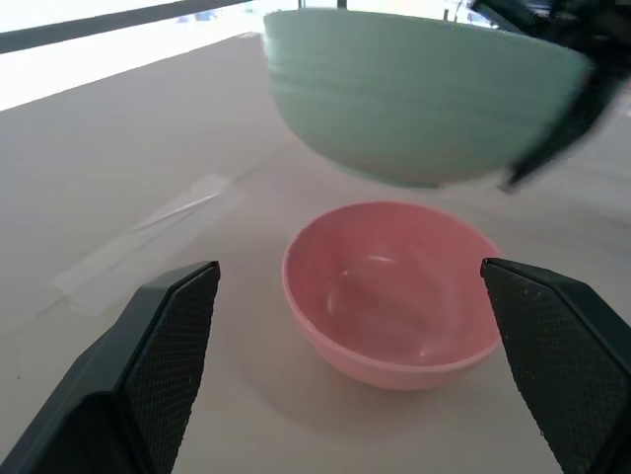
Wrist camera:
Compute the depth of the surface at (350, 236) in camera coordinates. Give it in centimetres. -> 27.0 centimetres
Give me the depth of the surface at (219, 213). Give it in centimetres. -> 36.5 centimetres
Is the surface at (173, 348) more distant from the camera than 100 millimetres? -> no
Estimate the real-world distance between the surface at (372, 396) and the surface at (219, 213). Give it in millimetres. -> 219 millimetres
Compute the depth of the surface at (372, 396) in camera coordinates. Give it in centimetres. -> 22.7 centimetres
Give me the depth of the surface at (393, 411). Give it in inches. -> 8.7 inches
